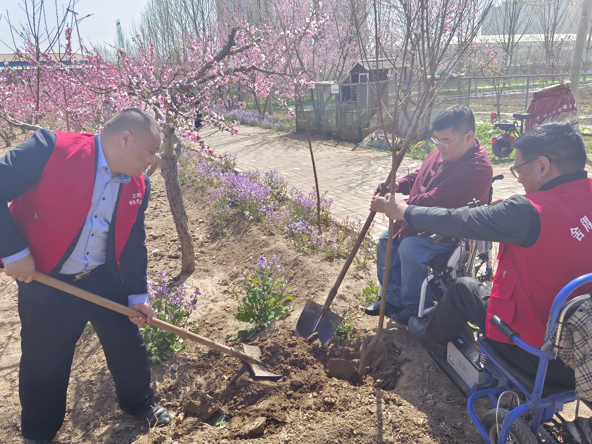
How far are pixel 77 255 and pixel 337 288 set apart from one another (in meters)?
1.85

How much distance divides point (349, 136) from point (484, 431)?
453 inches

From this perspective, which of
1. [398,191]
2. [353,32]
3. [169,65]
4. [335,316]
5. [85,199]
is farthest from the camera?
[353,32]

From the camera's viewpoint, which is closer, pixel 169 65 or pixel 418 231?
pixel 418 231

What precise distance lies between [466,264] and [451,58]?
1479 millimetres

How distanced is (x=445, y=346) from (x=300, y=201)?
344 centimetres

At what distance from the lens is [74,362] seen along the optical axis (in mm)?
3467

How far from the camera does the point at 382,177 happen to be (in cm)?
861

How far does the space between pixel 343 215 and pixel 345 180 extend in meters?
2.35

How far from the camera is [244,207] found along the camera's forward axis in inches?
242

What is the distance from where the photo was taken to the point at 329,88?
1344 centimetres

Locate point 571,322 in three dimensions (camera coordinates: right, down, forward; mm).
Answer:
(1051, 383, 1636)

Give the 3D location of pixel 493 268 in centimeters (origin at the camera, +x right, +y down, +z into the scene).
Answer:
(169, 40, 368)

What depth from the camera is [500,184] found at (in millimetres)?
7551

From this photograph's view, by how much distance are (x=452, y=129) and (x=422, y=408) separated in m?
1.95

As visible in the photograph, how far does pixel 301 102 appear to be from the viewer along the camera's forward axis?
474cm

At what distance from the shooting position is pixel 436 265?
3155mm

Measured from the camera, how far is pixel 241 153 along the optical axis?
39.8 ft

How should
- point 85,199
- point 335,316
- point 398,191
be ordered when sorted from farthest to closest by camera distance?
point 398,191
point 335,316
point 85,199

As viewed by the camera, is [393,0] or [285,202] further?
[285,202]

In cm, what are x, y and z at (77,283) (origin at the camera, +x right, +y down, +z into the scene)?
(-120, 34, 238)

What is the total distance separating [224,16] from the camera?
23341 millimetres
